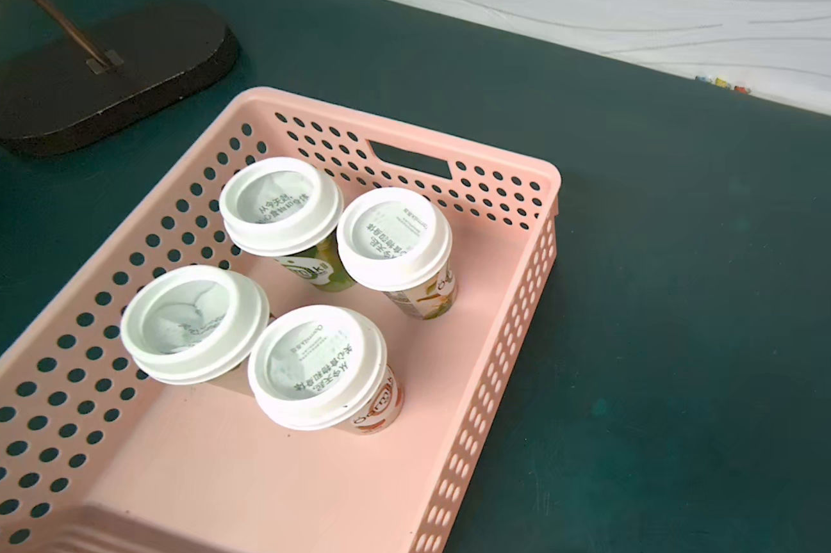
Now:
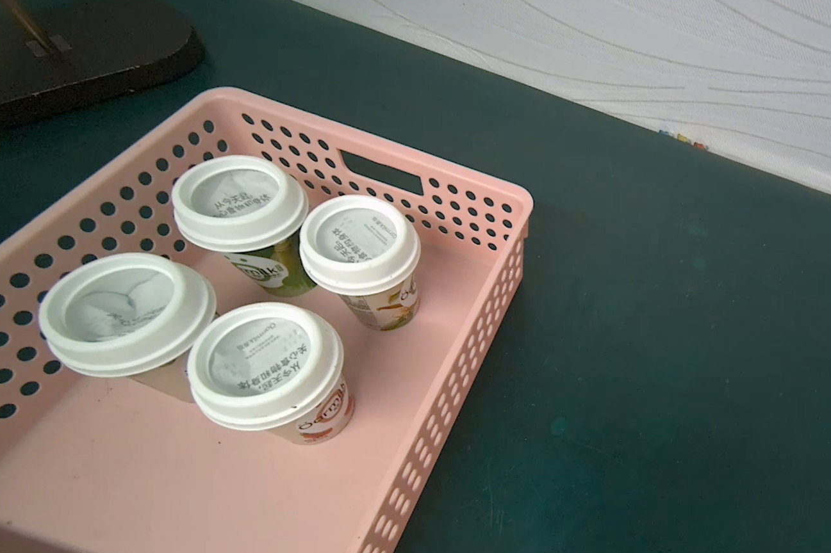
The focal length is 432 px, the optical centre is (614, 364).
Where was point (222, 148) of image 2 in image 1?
[262, 149]
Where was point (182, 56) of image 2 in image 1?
[219, 56]
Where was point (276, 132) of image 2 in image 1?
[308, 128]
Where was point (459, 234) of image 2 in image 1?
[490, 216]
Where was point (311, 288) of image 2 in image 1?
[354, 283]
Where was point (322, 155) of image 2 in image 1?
[353, 147]
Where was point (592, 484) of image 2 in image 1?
[636, 464]
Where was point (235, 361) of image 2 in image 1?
[290, 364]
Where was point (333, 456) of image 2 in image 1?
[388, 444]
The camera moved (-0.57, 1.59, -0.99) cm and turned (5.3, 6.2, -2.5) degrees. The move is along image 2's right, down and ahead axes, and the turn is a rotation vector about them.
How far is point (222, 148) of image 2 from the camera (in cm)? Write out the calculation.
Same point in image 1: (262, 149)
Lens distortion: small, but non-square pixels can throw off triangulation
Depth ≈ 34.4 cm
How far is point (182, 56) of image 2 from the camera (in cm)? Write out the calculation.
Same point in image 1: (219, 56)
Lens distortion: small, but non-square pixels can throw off triangulation
Depth ≈ 43.1 cm
